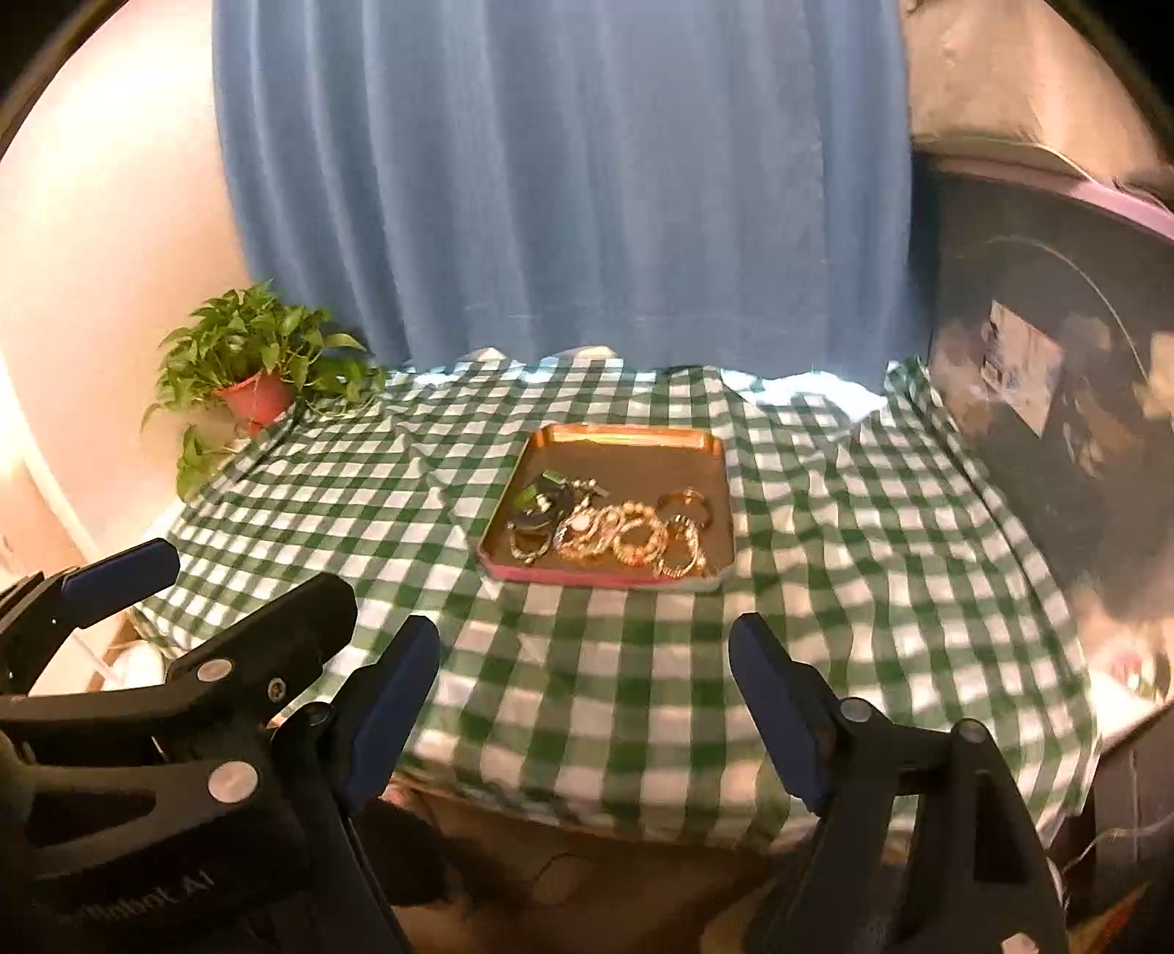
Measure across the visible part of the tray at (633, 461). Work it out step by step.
True size ≈ 25.7 cm
Opposite edges: (498, 502), (729, 510)
Size in the image = √((729 - 498)² + (510 - 502)²) = 231 px
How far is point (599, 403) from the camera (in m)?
0.671
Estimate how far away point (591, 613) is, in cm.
38.9
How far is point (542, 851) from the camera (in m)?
0.614
